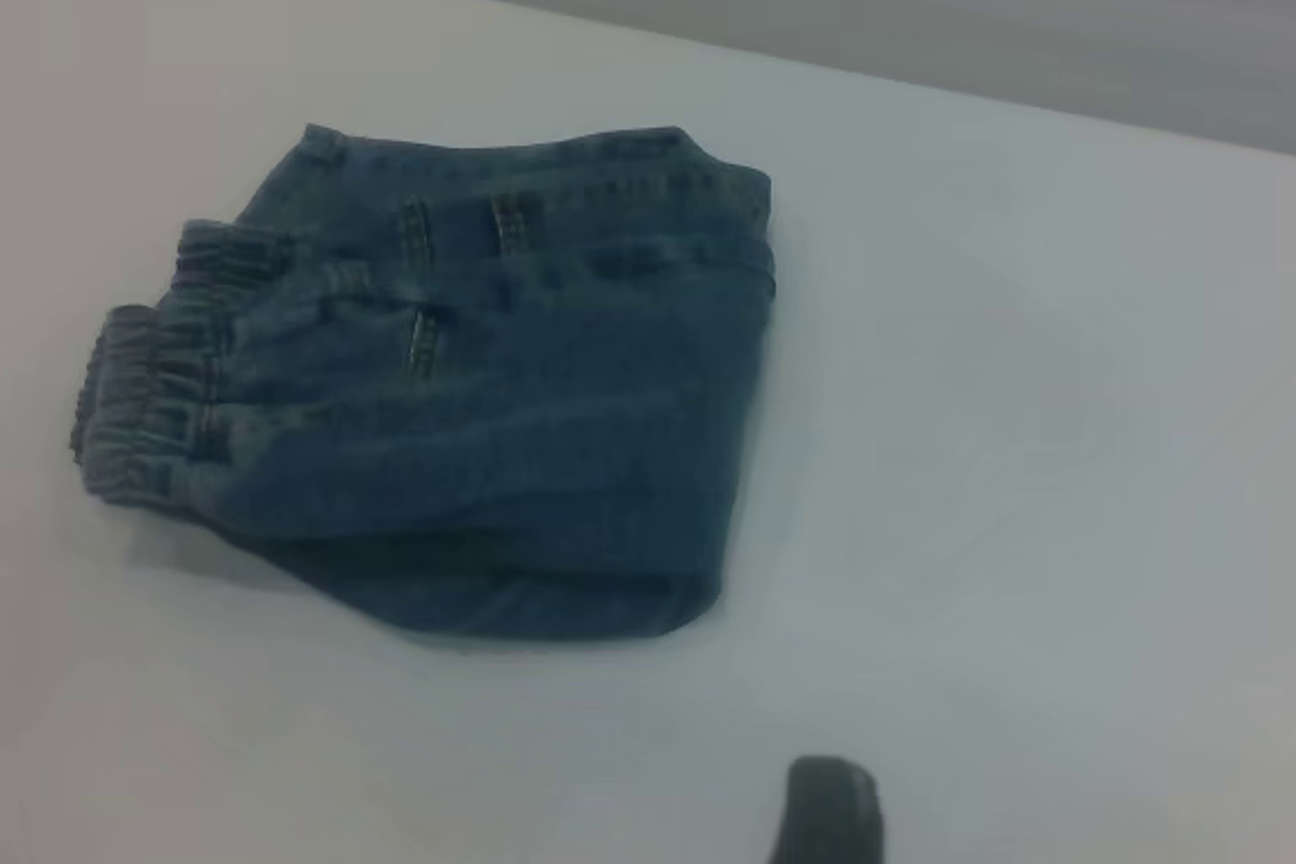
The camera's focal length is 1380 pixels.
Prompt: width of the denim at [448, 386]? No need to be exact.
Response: Probably around 27 centimetres.

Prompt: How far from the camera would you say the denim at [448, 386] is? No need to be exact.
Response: It's 58 centimetres away.

